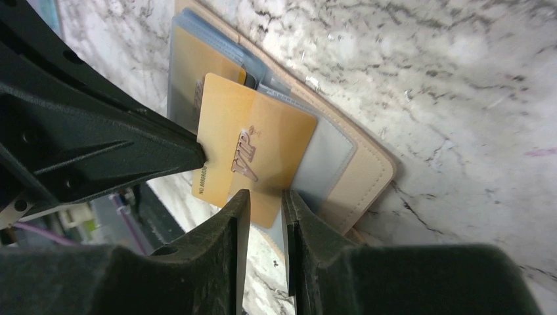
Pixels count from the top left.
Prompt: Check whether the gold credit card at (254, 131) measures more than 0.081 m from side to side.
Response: no

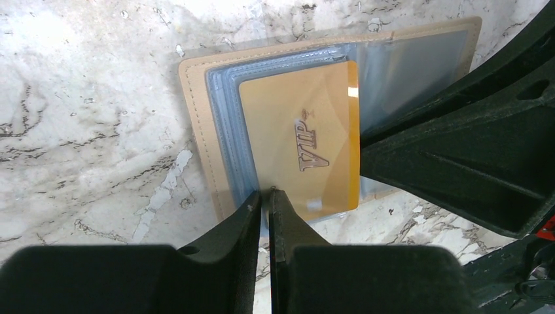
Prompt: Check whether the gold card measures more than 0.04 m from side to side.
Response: yes

